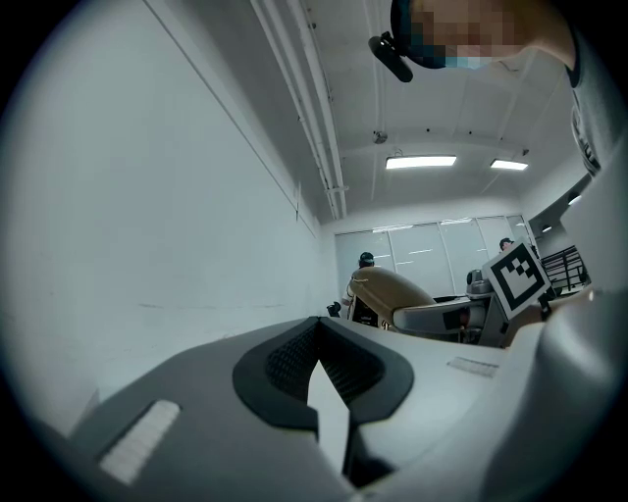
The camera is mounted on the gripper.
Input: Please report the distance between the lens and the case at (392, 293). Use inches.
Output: ~7.1 in
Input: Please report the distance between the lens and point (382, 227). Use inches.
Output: ~101.4 in
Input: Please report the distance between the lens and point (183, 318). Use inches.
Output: ~15.5 in
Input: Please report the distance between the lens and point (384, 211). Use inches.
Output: ~104.5 in
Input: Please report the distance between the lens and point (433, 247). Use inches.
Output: ~88.5 in
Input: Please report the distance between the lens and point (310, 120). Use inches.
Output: ~43.5 in
